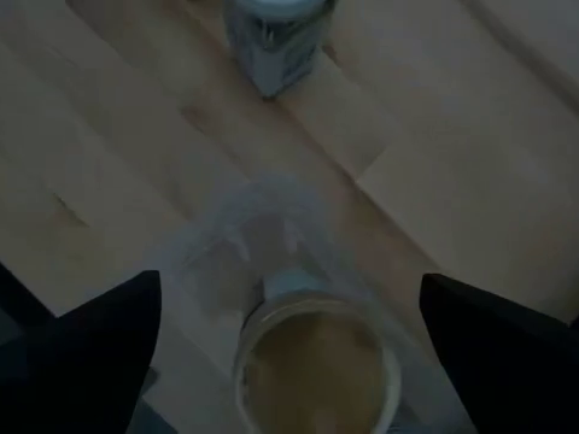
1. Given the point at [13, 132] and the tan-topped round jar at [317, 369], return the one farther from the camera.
the point at [13, 132]
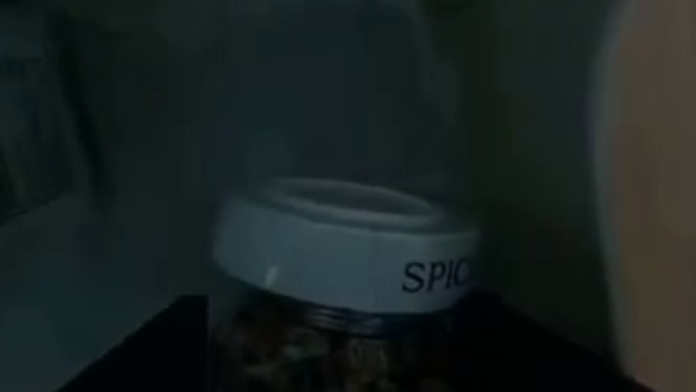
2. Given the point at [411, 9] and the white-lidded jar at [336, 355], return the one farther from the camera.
the point at [411, 9]
